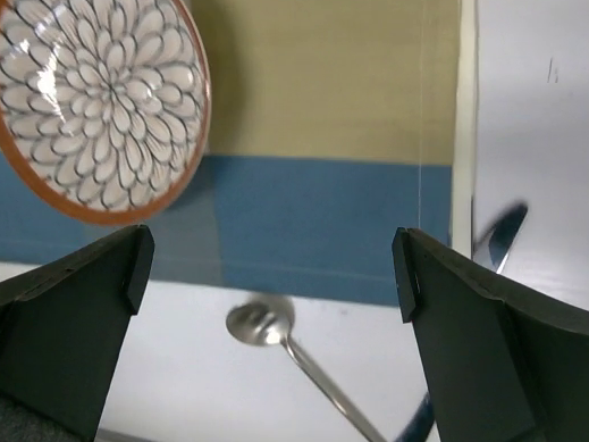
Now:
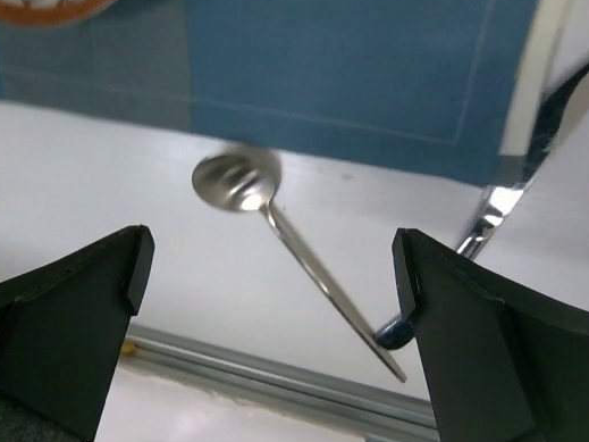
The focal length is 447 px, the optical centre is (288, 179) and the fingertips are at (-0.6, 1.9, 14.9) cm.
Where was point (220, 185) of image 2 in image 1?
[247, 326]
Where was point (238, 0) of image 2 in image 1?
[250, 193]
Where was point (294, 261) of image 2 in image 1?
[311, 383]
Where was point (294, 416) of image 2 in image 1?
out of view
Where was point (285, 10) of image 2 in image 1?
[282, 198]
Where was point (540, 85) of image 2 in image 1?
[470, 237]
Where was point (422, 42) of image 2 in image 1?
[379, 213]
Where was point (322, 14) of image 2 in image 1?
[308, 198]
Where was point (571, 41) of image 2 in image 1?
[483, 204]
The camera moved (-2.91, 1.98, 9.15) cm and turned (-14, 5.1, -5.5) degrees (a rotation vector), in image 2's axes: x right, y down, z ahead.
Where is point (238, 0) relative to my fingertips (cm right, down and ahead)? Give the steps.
Same point in image 1: (250, 193)
Lens distortion: small
Corrected for the turn = (250, 193) rotated by (14, -5.1, 5.5) degrees = (212, 76)
Parallax in y = 76 - 0 = 76 px
Pixels from centre = 76 - 179 = -103 px
Depth = (focal length × move down - pixels from centre × move ahead) / parallax = (447 × 1.98 - (-103) × 9.15) / 76 = (885.06 - (-942.45)) / 76 = 1827.51 / 76 = 24.0 cm
Right of the camera = (x - centre x) × depth / focal length = (238 - 288) × 24.0 / 447 = -2.7 cm
Down from the camera = (y - centre y) × depth / focal length = (0 - 179) × 24.0 / 447 = -9.6 cm
From the fingertips = (right, down, depth) - fingertips = (-2.7, -9.6, 24.0) - (-0.6, 1.9, 14.9) = (-2.1, -11.5, 9.1) cm
Would closing now pinch that exact spot? no
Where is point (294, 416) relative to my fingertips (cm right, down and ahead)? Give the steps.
Same point in image 1: out of view, so can't triangulate
Depth by eye ≈ 35.7 cm
Right of the camera ≈ 0.5 cm
Down from the camera ≈ 19.1 cm
From the fingertips = (right, down, depth) - fingertips = (0.5, 19.1, 35.7) - (-0.6, 1.9, 14.9) = (1.1, 17.2, 20.8) cm
Would closing now pinch that exact spot? no
